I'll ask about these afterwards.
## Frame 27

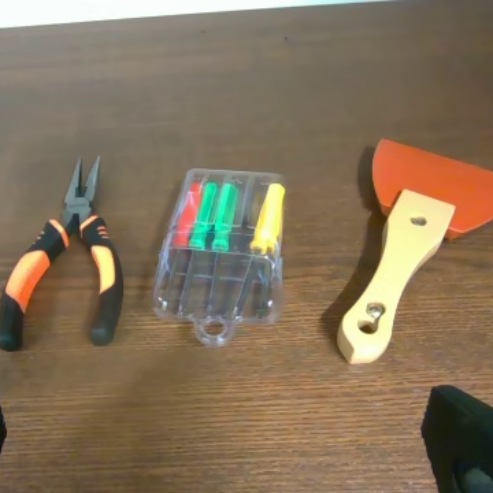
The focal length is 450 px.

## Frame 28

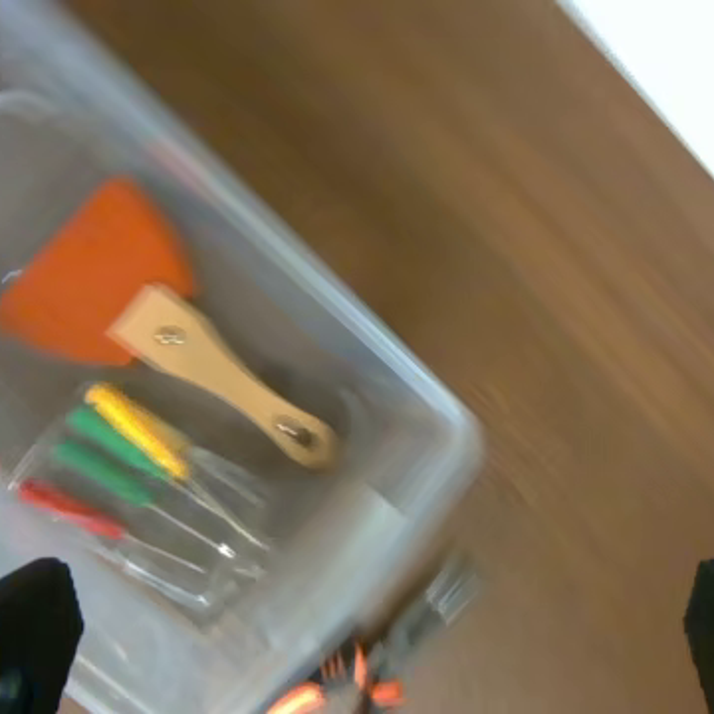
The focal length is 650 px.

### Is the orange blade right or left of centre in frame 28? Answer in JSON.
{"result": "left"}

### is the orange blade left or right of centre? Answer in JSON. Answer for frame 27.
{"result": "right"}

